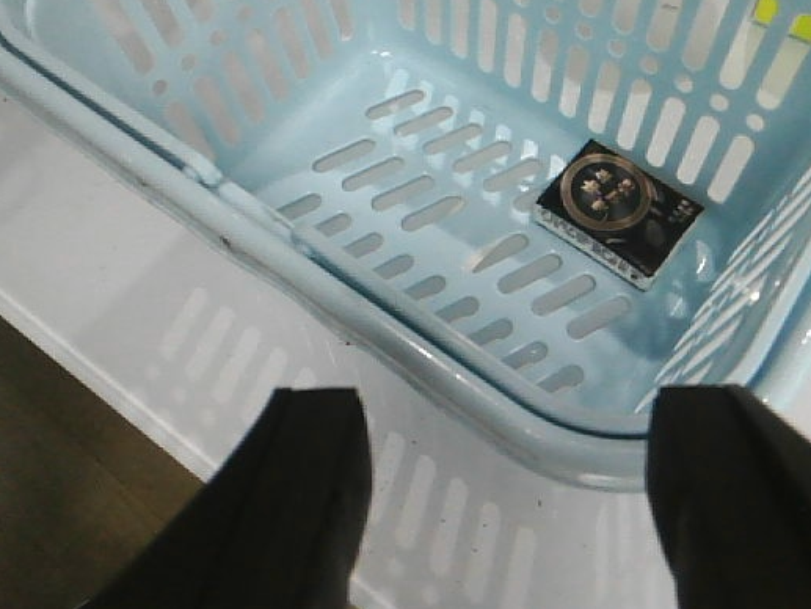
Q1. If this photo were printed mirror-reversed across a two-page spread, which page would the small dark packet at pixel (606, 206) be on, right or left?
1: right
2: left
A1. 2

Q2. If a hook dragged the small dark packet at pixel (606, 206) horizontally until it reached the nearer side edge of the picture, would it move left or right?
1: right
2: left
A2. 1

